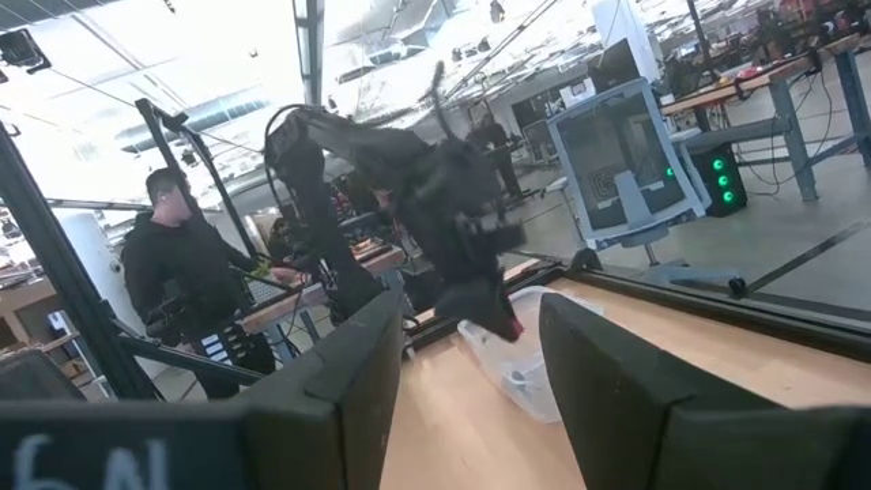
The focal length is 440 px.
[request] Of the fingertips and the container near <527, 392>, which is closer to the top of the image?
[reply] The fingertips.
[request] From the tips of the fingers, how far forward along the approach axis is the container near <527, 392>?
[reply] 251 mm.
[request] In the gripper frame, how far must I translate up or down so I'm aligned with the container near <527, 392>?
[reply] Down by 231 mm.
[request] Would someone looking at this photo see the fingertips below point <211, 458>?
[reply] No.
